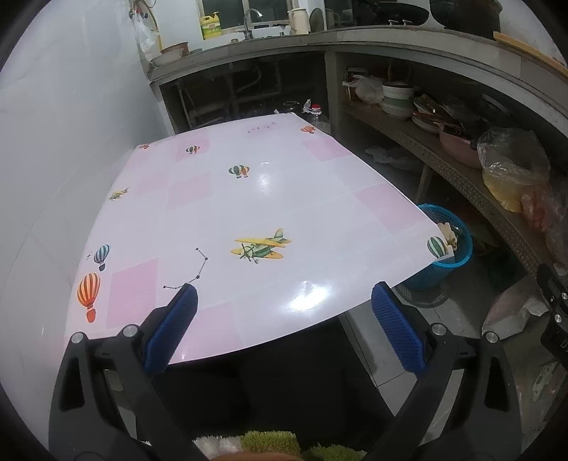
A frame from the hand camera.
[request] How much extra distance from the camera does point (435, 161) have compared with point (457, 148)?
A. 17.2 cm B. 8.3 cm
[reply] B.
